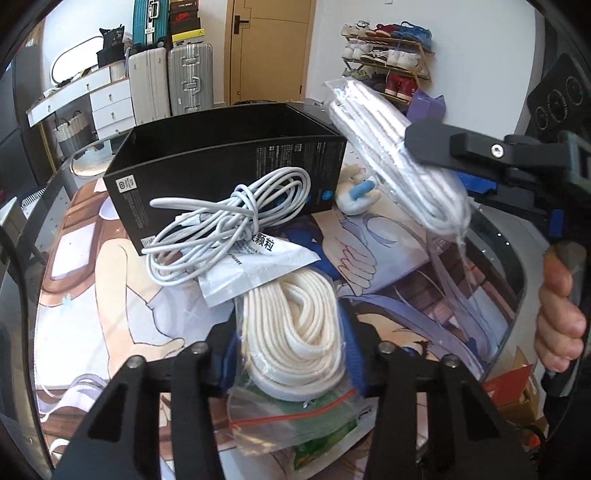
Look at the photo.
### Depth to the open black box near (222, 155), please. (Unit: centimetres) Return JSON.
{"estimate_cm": 13.1}

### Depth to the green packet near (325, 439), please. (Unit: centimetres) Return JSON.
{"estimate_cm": 8.0}

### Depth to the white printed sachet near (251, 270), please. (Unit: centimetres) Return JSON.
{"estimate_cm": 11.7}

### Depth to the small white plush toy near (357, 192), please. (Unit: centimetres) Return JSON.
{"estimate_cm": 19.2}

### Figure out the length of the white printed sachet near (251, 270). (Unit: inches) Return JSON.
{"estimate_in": 2.3}

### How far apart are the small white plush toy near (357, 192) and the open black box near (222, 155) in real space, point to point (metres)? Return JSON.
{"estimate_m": 0.118}

